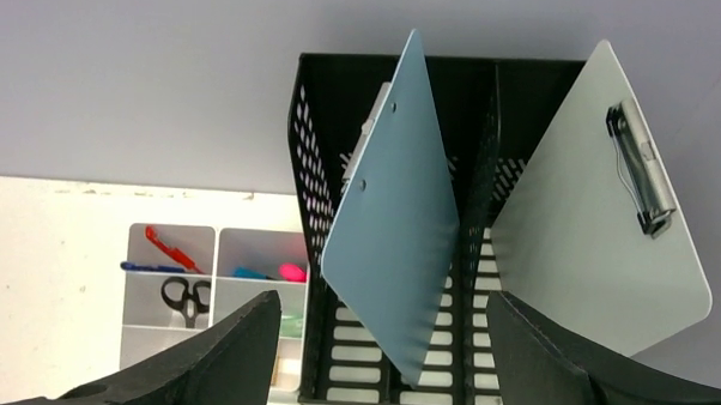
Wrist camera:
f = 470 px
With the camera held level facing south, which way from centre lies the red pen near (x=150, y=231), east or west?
east
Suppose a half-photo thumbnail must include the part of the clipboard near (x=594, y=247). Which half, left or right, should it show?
right
